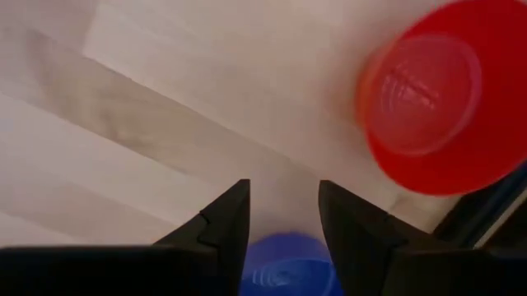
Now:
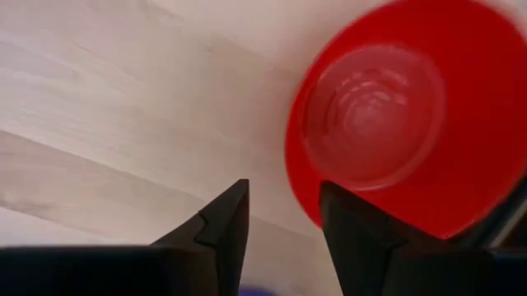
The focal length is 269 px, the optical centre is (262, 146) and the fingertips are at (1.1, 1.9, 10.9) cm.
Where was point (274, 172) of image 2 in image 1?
[332, 130]
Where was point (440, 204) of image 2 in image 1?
[469, 165]
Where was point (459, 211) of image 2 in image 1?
[485, 170]
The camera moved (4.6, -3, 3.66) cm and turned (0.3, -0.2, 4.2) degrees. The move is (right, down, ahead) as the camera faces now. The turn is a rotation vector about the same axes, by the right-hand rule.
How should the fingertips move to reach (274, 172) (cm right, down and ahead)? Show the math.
In image 1: (332, 130)
Lens distortion: small
Without the rotation = (332, 130) rotated by (-0.3, 0.2, -4.2) degrees = (332, 126)
Parallax in x = 332 − 274 = 58 px
Pixels from centre = 332 − 262 = 70 px
Depth = (focal length × move right − pixels from centre × move ahead) ÷ parallax = (269 × 4.6 − 70 × 3.66) ÷ 58 = (1237.4 − 256.2) ÷ 58 = 981.2 ÷ 58 = 16.9 cm
Right of the camera = (x − centre x) × depth ÷ focal length = (274 − 262) × 16.9 ÷ 269 = 0.8 cm
Down from the camera = (y − centre y) × depth ÷ focal length = (172 − 146) × 16.9 ÷ 269 = 1.6 cm
From the fingertips = (right, down, depth) − fingertips = (0.8, 1.6, 16.9) − (1.1, 1.9, 10.9) = (-0.3, -0.3, 6.0) cm
Between the fingers? no
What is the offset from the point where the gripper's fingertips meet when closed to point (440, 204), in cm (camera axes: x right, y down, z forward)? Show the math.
In image 1: (469, 165)
Lens distortion: small
Without the rotation = (469, 165) rotated by (-0.3, 0.2, -4.2) degrees = (471, 151)
Parallax in y = 151 − 204 = -53 px
Pixels from centre = 151 − 146 = 5 px
Depth = (focal length × move down − pixels from centre × move ahead) ÷ parallax = (269 × (-3) − 5 × 3.66) ÷ (-53) = (-807 − 18.3) ÷ (-53) = -825.3 ÷ (-53) = 15.6 cm
Right of the camera ≈ 10.5 cm
Down from the camera ≈ 3.4 cm
From the fingertips = (right, down, depth) − fingertips = (10.5, 3.4, 15.6) − (1.1, 1.9, 10.9) = (9.4, 1.5, 4.7) cm
Between the fingers? no
